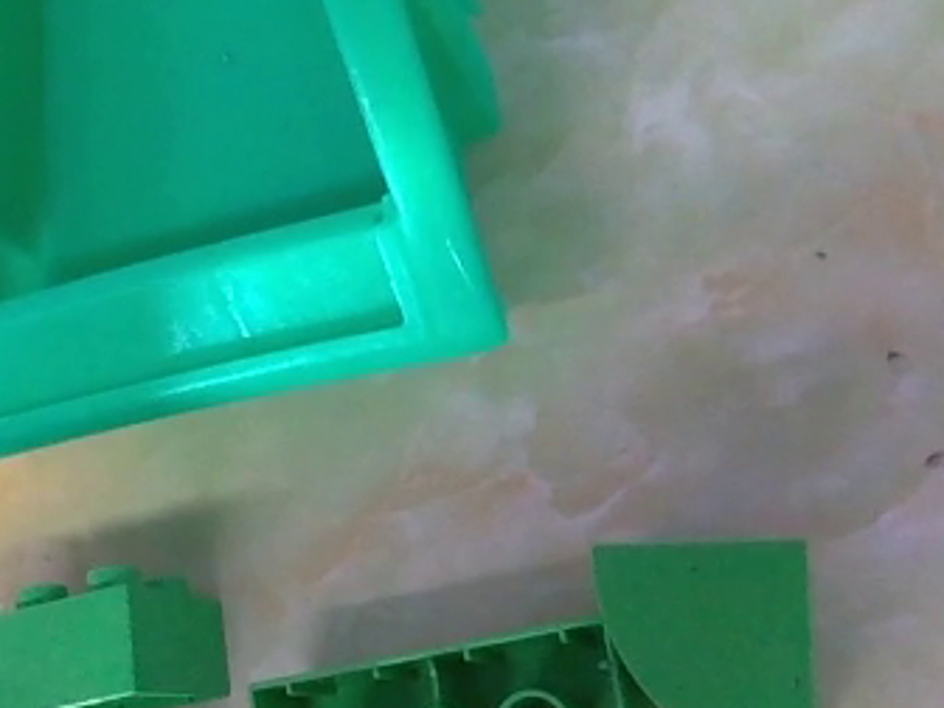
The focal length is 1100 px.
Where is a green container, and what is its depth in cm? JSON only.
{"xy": [99, 88], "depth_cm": 25.6}
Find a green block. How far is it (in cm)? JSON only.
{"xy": [125, 647], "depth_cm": 18.7}
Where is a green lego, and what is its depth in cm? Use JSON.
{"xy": [706, 622], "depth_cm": 15.7}
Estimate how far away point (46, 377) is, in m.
0.20
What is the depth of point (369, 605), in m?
0.21
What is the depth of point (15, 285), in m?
0.24
